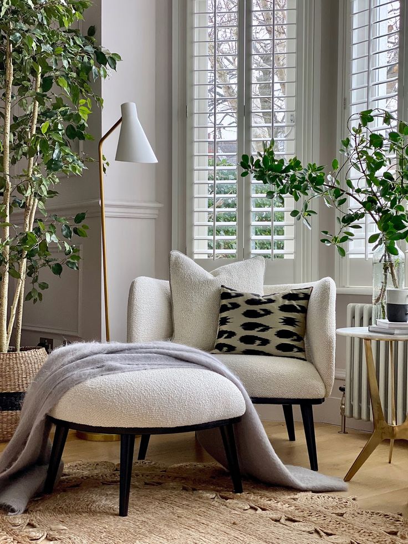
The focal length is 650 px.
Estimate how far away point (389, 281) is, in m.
2.818
